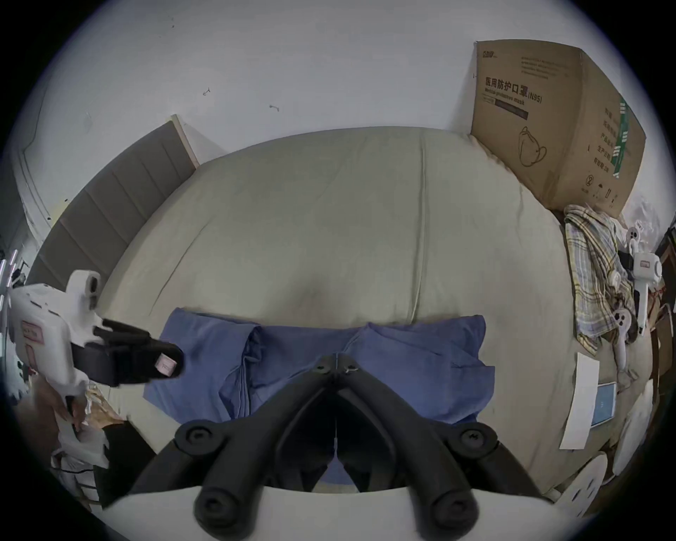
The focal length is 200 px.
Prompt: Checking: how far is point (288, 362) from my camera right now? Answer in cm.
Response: 20.7 cm

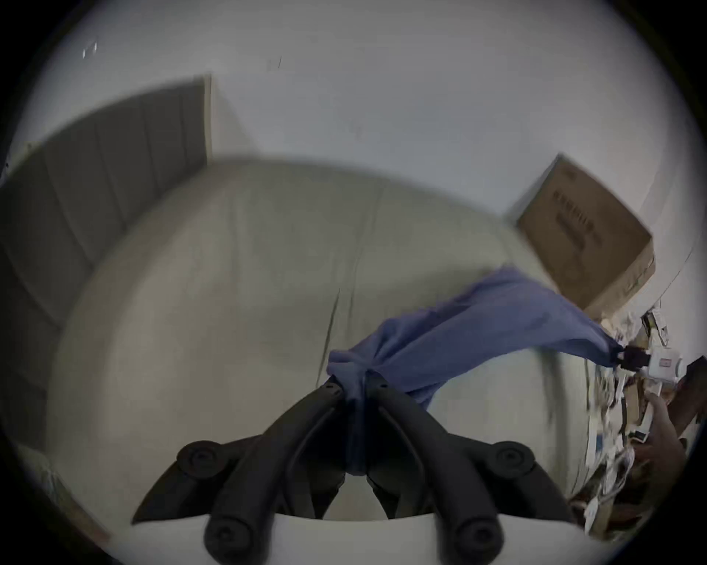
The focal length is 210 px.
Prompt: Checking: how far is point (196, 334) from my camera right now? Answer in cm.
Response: 23.1 cm

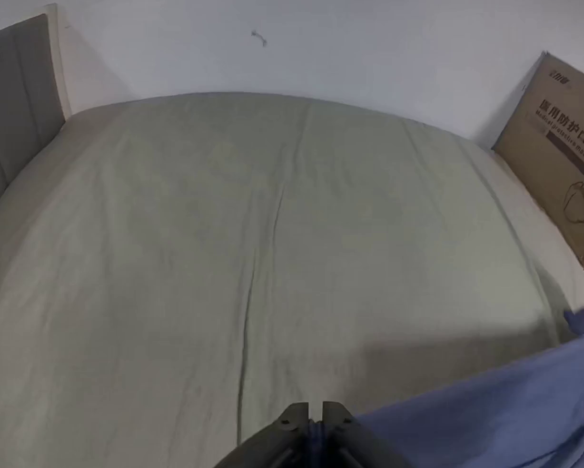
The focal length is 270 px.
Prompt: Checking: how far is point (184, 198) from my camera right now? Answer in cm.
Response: 36.6 cm

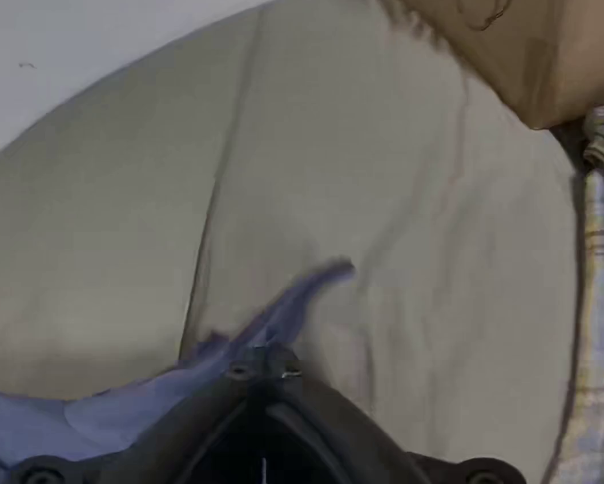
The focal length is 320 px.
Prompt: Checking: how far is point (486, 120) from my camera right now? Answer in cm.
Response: 31.4 cm

